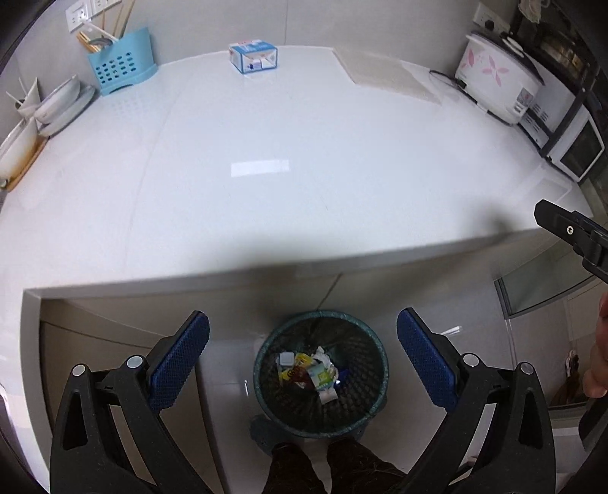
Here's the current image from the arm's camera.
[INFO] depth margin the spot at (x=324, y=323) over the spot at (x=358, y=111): 235 millimetres.
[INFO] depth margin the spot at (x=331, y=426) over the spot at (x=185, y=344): 315 millimetres.
